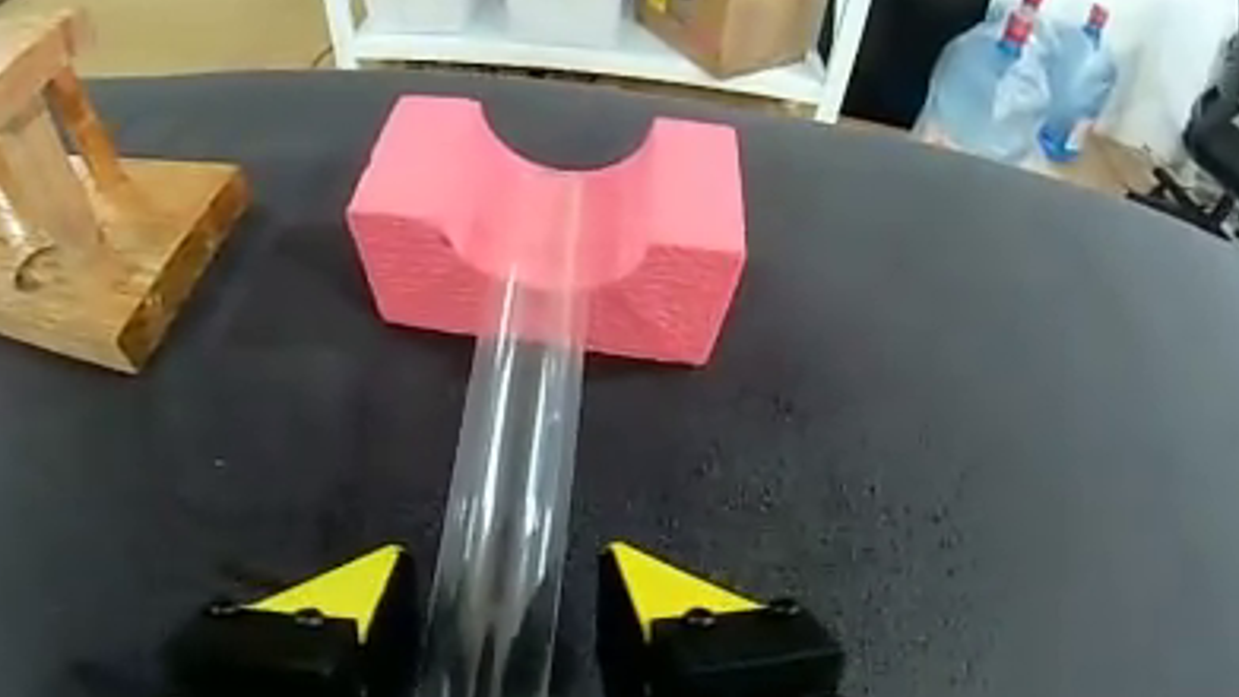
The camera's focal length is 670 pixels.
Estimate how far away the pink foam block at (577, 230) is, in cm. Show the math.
True span ≈ 8.0 cm
Opposite edges: (353, 206), (744, 249)
Span in the image = √((744 - 353)² + (249 - 206)²) = 393 px
Depth = focal length × true span / span in the image = 670 × 8.0 / 393 = 13.6 cm
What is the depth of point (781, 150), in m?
0.209
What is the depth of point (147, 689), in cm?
10.3
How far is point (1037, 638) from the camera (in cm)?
10.4
